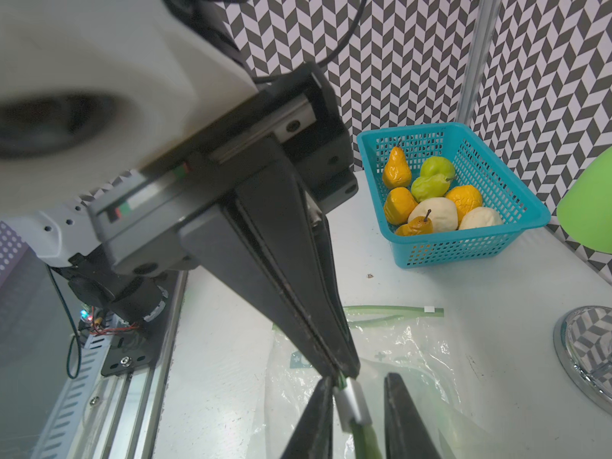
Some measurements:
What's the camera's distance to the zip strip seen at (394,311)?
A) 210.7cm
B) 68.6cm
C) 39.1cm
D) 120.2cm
C
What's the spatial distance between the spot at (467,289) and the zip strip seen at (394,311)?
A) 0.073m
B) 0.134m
B
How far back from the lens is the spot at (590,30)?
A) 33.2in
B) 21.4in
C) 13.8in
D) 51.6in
C
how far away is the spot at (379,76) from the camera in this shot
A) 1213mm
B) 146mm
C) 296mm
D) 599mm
D
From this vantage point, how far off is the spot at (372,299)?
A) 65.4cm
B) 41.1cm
B
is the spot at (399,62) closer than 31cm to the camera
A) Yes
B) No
B
